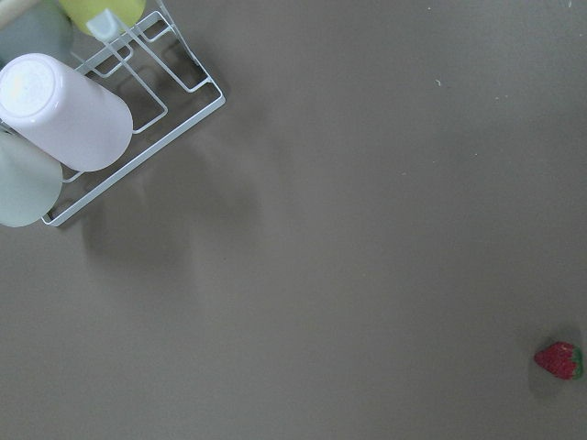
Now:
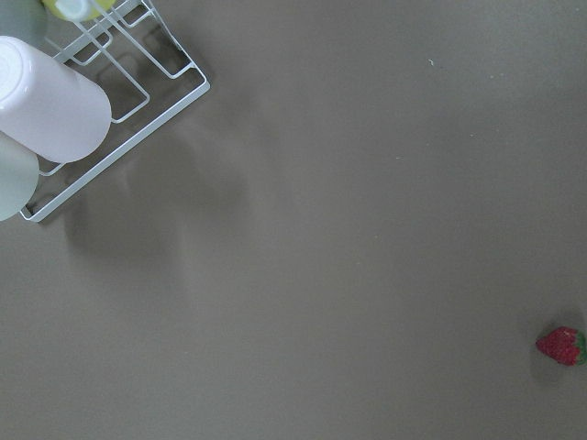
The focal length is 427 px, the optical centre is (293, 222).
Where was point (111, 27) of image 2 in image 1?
[132, 42]
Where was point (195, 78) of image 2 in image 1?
[212, 92]
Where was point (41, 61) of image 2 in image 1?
[71, 77]
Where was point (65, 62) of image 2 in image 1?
[87, 74]
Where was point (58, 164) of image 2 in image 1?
[77, 172]
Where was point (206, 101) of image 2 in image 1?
[221, 114]
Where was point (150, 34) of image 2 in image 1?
[170, 49]
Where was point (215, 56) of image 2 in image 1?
[231, 71]
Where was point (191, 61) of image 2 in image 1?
[208, 76]
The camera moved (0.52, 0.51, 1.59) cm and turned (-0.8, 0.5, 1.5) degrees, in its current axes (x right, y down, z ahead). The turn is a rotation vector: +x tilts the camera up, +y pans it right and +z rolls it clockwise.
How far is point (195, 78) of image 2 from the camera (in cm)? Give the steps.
Match in image 1: (212, 92)
Lens distortion: small
Without the rotation = (212, 92) rotated by (0.8, -0.5, -1.5) degrees = (204, 87)
Disparity in x = 204 - 195 = 9 px, too small to triangulate
Depth by eye ≈ 43.8 cm
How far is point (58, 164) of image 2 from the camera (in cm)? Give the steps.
Match in image 1: (77, 172)
Lens distortion: small
Without the rotation = (77, 172) rotated by (0.8, -0.5, -1.5) degrees = (71, 171)
Disparity in x = 71 - 58 = 13 px
Pixels from centre = 71 - 293 = -222 px
Depth = (focal length · move right - pixels from centre · move ahead) / disparity = (427 · 0.52 - (-222) · 1.59) / 13 = (222.04 - (-352.98)) / 13 = 575.02 / 13 = 44.2 cm
